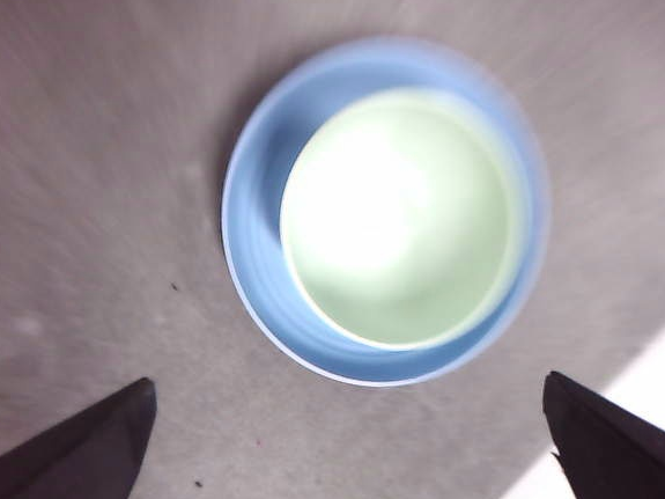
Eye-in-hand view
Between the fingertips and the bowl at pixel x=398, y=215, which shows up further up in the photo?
The bowl at pixel x=398, y=215
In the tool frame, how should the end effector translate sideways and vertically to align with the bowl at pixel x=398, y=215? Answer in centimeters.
Right: 2.9 cm, down: 2.1 cm
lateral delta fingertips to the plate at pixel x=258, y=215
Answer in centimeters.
Left: 5.9 cm
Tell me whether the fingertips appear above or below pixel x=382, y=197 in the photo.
Below
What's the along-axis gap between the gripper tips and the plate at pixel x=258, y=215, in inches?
About 8.2 in
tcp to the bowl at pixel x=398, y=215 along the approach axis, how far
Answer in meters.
About 0.231 m
